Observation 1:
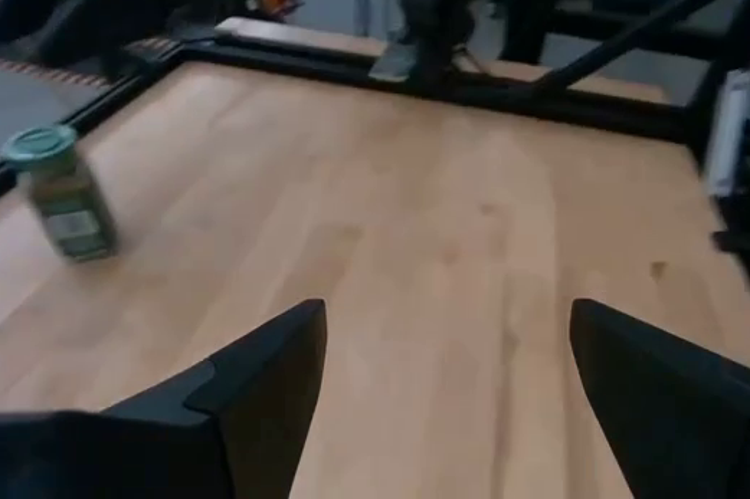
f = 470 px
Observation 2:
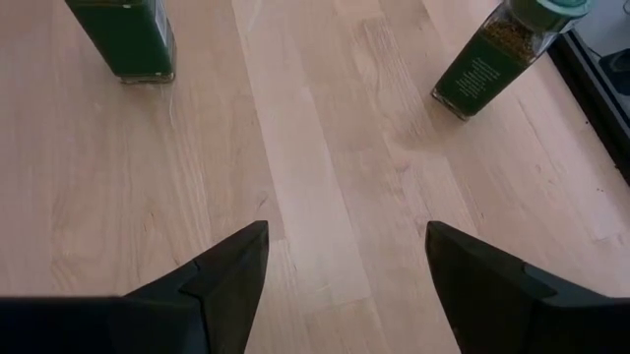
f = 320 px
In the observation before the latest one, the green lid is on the left.
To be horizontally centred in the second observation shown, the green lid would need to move left.
